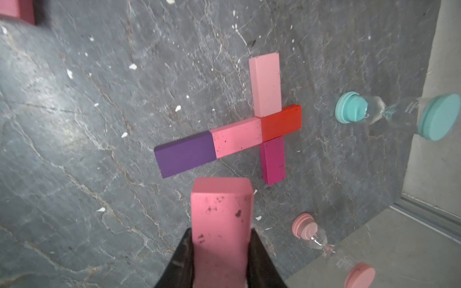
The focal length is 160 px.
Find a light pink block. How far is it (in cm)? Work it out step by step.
Location: (266, 87)
Endpoints: (251, 86), (280, 83)
Apparent size = √((280 - 251)² + (86 - 83)²) = 29 px
True size ≈ 3.3 cm
Distance = focal length · true size / apparent size = 160 · 3.3 / 29 = 18.2 cm
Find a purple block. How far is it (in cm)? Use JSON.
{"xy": [184, 155], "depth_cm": 16.6}
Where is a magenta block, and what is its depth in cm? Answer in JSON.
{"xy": [273, 159], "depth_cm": 20.9}
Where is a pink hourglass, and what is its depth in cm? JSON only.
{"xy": [331, 249], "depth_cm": 23.4}
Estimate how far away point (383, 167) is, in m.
0.335
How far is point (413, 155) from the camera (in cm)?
37.9
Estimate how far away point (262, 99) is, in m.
0.179
